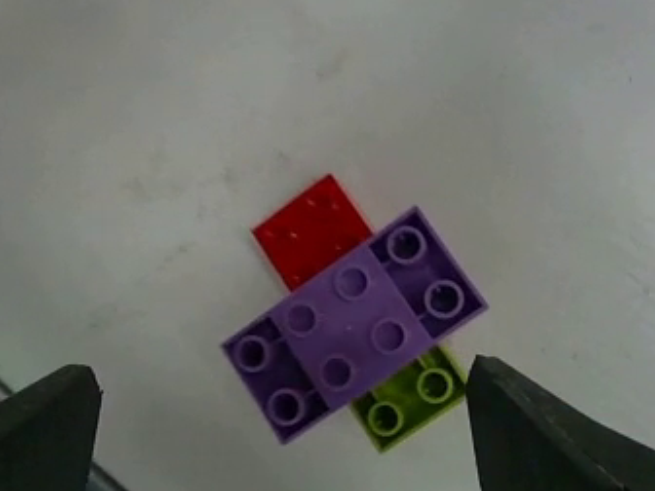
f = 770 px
Cropping away the lower part of the picture bit by bit, which of the loose lime green brick near (x=406, y=396) or the loose red brick near (x=312, y=226) is the last to remain?
Answer:
the loose red brick
With image rows numbered from the top starting at zero, is the row number of the loose lime green brick near (x=406, y=396) larger than that of the loose purple brick near (x=353, y=320)?
Answer:
yes
